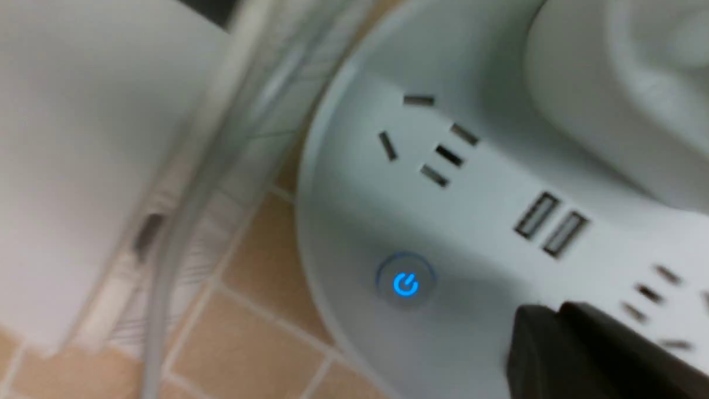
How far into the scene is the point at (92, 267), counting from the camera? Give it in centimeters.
Around 14.8 cm

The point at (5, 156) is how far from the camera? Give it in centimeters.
Around 14.3 cm

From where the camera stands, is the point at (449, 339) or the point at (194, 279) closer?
The point at (449, 339)

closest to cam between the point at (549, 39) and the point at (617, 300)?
The point at (549, 39)

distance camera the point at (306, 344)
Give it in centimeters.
Around 18.4 cm

